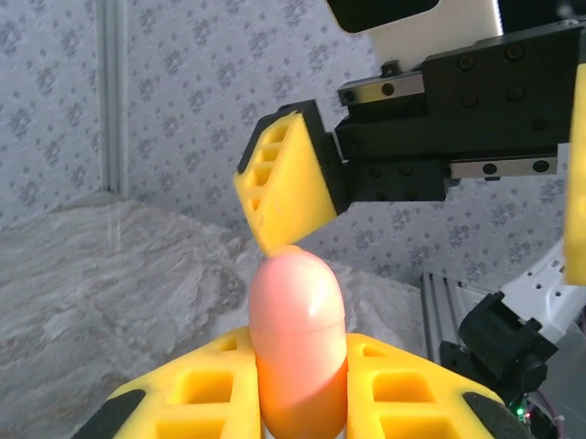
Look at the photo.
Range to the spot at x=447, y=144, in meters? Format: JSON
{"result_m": 0.162}
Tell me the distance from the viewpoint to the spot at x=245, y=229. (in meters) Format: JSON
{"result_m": 0.821}
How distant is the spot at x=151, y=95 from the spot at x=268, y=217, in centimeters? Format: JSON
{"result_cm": 73.1}
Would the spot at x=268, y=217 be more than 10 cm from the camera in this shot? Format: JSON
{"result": true}
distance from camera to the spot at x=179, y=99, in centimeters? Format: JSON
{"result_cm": 74.3}
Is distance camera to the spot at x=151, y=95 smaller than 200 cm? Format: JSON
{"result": true}
